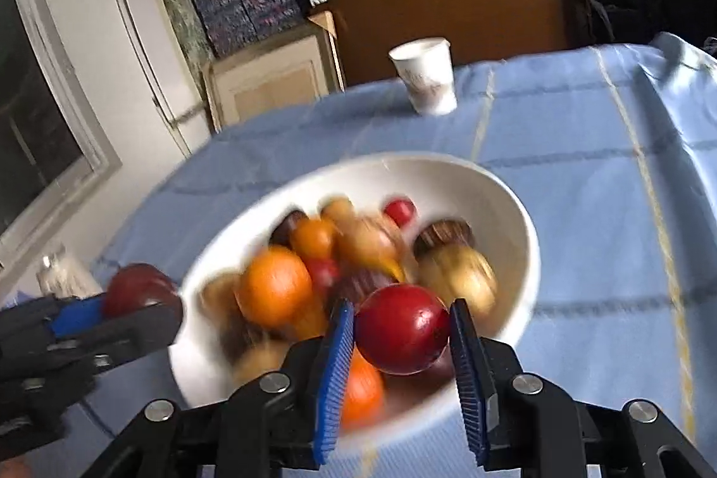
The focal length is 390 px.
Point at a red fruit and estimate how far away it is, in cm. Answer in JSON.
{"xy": [403, 328], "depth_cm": 11.6}
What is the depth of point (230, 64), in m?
1.43
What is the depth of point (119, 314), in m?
0.13
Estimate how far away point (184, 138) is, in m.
1.47
